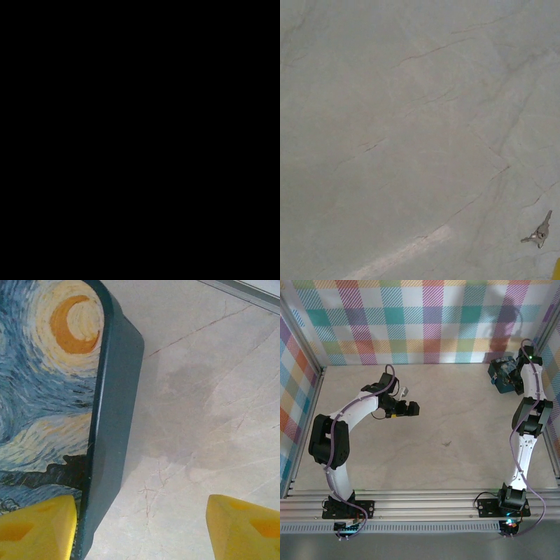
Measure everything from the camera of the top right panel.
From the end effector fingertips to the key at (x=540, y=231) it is 22 cm.
